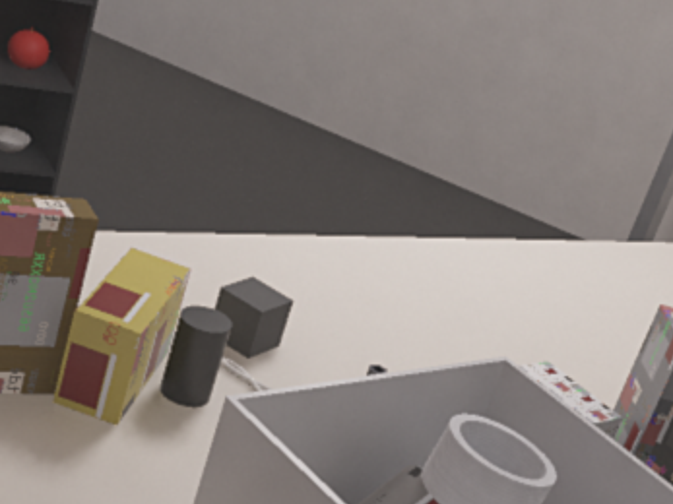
<question>Find the distance between the block at (255, 315) and the camera.
a: 69 cm b: 32 cm c: 149 cm d: 322 cm</question>
<answer>c</answer>
<question>Find the distance between the box at (20, 293) and the camera.
a: 40 cm b: 71 cm c: 127 cm</question>
<answer>c</answer>
<question>Find the distance between the spot at pixel (189, 491) and the camera.
a: 207 cm b: 126 cm c: 339 cm d: 557 cm</question>
<answer>b</answer>
<question>Find the distance between the spot at pixel (656, 462) and the camera.
a: 141 cm b: 73 cm</question>
<answer>a</answer>
<question>Find the distance between the spot at pixel (334, 479) and the camera.
a: 120 cm b: 12 cm c: 26 cm d: 56 cm</question>
<answer>a</answer>
<question>Find the distance between the spot at pixel (20, 303) and the camera.
a: 58 cm b: 128 cm c: 27 cm</question>
<answer>b</answer>
